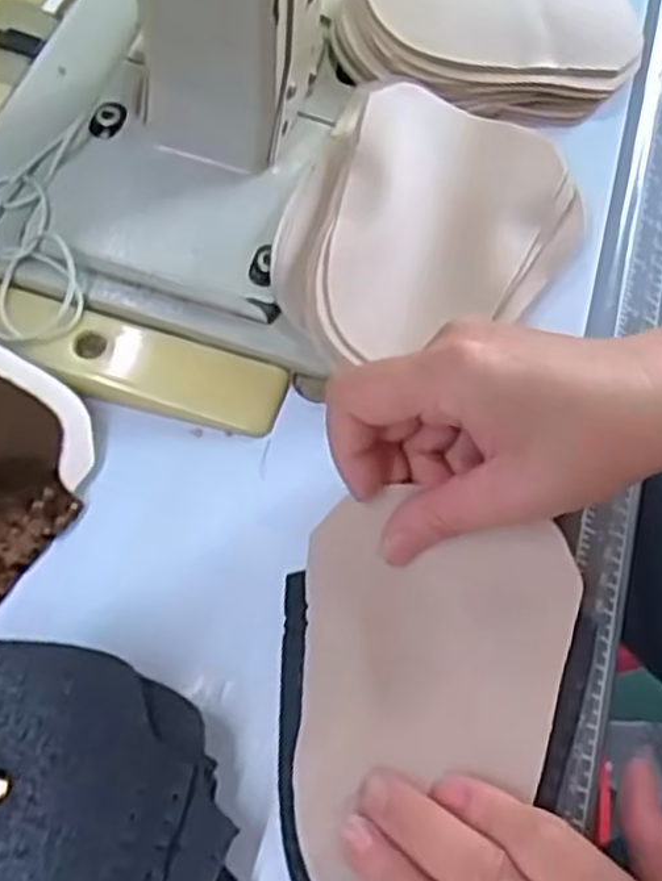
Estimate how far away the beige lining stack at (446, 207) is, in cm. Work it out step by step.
Edge pixels: (277, 226), (583, 226)
Real size ≈ 12.4 cm
Apparent size = 583 − 277 = 306 px
Focal length ≈ 850 px
Depth = focal length × real size / apparent size = 850 × 12.4 / 306 = 34.4 cm
